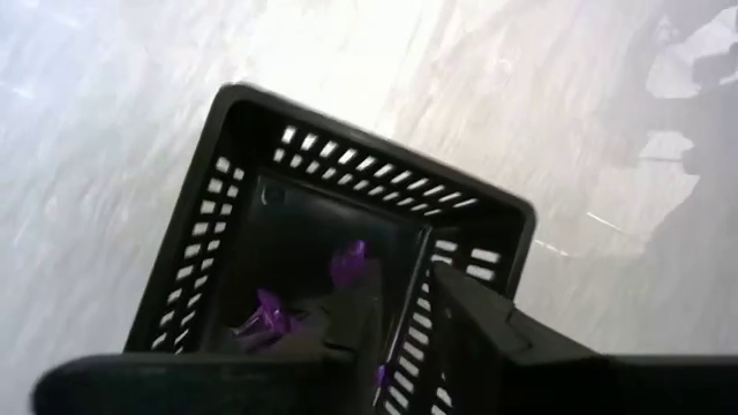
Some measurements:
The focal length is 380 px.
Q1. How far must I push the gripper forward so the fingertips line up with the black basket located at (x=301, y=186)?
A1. 56 millimeters

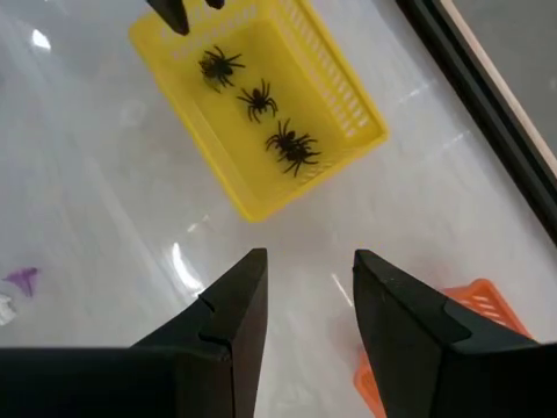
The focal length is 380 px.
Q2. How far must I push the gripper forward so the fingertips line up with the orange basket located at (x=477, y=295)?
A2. 129 millimeters

